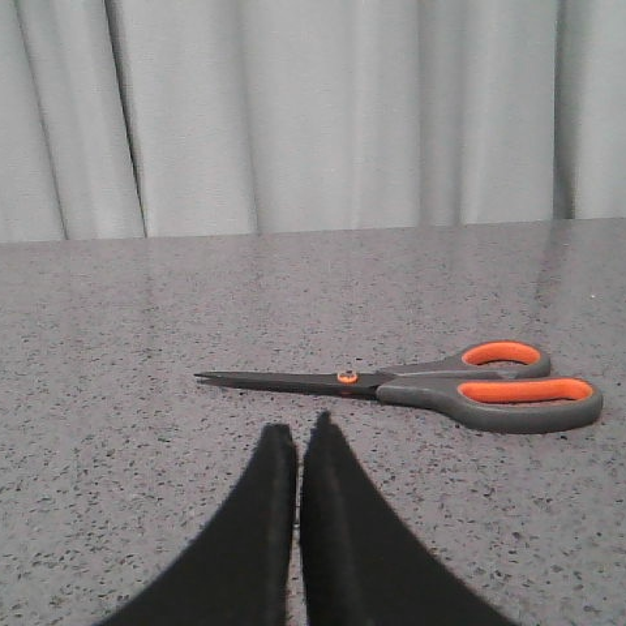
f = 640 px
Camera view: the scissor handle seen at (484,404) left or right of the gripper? right
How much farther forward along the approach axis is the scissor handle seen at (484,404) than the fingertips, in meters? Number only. 0.162
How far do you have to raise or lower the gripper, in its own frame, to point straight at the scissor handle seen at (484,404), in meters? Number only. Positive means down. 0.084
